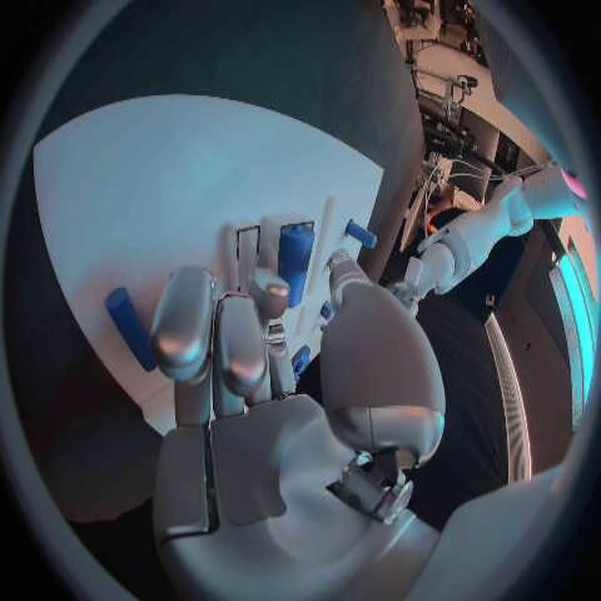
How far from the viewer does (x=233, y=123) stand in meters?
0.078

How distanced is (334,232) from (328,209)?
0.034 m

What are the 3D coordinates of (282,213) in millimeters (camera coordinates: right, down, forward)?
(-13, -62, 142)

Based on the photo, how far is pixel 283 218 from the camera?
0.477ft

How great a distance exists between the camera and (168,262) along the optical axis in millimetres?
88

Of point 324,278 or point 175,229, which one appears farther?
point 324,278

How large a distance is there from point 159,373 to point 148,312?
2.23 inches

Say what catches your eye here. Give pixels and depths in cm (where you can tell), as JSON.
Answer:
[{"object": "blue peg", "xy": [130, 328]}, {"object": "blue cylinder", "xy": [296, 257], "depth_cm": 13.6}]

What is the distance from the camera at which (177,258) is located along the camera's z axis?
0.091 meters

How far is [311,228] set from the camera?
146 millimetres

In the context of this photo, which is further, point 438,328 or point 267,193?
point 438,328

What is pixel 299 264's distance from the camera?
141mm

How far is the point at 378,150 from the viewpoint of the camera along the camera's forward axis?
21.6 cm

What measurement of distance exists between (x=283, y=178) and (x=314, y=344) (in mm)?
318

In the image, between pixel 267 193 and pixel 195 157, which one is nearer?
pixel 195 157

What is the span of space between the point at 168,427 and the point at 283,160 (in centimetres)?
24.7

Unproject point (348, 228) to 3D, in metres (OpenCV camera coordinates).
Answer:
(0.074, -0.082, 0.228)

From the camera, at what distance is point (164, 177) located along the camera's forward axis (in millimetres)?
66
